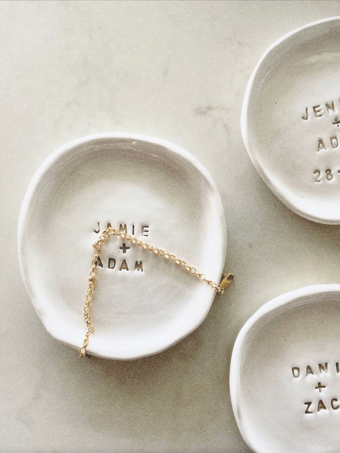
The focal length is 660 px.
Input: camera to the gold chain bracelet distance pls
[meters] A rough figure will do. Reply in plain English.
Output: The gold chain bracelet has a depth from the camera of 0.29 m.
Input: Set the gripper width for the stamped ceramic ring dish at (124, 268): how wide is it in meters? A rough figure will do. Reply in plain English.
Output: In reality, the stamped ceramic ring dish at (124, 268) is 0.09 m wide.
